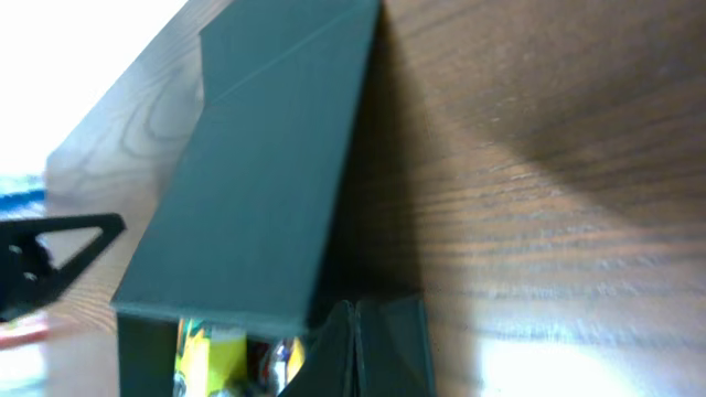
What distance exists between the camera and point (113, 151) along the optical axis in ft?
1.672

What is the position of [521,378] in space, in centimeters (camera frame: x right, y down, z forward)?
(7.2, 7.6, 14.8)

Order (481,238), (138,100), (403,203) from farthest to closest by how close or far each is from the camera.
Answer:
(138,100) > (403,203) > (481,238)

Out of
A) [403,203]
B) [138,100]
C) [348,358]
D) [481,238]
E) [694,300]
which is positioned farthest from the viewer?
[138,100]

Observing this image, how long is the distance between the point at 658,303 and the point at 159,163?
42.9 cm

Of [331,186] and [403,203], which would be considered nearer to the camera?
[331,186]

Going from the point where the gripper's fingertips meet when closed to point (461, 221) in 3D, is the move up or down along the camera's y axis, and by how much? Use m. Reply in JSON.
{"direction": "up", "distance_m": 0.023}

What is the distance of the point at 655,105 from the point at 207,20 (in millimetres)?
345

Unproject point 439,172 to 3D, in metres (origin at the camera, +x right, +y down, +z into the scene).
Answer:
(0.044, -0.012, 0.175)

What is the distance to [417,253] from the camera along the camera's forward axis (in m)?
0.183

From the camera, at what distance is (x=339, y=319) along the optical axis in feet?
0.272

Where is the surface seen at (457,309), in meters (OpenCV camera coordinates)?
(0.050, 0.053, 0.167)

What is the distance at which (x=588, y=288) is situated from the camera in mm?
133

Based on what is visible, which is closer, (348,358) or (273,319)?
(348,358)

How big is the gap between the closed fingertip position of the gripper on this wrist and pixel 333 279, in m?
0.127

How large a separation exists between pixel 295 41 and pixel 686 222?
0.226 metres

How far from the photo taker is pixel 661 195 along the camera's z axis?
0.121m

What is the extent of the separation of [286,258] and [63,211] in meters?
0.786

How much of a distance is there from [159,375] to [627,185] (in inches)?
11.88

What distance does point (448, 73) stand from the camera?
0.173 m

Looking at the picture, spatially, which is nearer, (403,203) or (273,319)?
(273,319)

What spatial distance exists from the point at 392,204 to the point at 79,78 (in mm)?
618

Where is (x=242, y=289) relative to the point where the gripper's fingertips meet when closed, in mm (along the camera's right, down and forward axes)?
(-45, 4, 56)

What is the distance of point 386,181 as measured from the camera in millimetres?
196

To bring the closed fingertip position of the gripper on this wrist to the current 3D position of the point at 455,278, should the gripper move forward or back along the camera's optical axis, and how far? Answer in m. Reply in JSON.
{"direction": "forward", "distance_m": 0.074}

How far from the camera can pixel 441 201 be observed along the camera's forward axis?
0.174 m

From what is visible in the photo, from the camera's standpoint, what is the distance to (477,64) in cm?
16.4
